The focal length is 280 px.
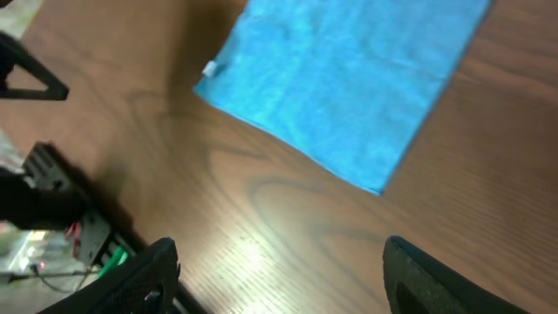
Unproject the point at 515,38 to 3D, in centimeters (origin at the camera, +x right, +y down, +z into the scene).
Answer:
(24.5, -11.9, 28.7)

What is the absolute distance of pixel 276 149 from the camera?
36.2cm

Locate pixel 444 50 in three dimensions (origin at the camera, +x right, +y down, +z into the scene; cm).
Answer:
(18.5, -11.6, 31.0)

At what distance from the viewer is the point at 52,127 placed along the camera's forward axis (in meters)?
0.571

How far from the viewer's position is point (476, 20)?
0.304 m

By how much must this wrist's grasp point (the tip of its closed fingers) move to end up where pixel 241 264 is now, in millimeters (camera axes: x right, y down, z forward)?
(-43, 99, 250)

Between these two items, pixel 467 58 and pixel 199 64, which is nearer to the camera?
pixel 467 58

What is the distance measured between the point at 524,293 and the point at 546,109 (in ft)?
0.550

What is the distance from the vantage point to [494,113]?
0.278 meters

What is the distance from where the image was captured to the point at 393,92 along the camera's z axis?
0.320 meters

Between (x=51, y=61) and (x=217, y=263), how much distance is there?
626mm

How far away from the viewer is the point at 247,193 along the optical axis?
14.32 inches

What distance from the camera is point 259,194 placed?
35.7 cm

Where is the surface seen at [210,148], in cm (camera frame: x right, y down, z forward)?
(-9.4, -1.0, 40.3)

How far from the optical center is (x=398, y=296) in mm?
79

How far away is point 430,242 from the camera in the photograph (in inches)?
10.77

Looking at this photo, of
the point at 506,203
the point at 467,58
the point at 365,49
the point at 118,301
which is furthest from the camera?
the point at 365,49

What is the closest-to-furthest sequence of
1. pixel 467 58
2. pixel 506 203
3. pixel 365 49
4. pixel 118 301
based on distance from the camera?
pixel 118 301, pixel 506 203, pixel 467 58, pixel 365 49

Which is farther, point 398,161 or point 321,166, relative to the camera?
point 321,166

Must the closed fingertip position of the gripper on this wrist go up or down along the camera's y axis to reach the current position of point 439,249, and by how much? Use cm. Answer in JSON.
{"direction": "down", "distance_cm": 5.6}

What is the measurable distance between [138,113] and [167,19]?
0.599 ft

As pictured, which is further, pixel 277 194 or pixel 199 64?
pixel 199 64

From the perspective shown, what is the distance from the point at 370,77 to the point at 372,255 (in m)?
0.202

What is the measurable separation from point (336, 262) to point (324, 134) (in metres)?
0.144

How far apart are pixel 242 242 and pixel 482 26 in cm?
36.5

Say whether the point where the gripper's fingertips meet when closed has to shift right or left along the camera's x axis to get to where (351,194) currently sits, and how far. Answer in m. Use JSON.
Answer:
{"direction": "right", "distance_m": 0.083}

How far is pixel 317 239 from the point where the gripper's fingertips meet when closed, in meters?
0.234
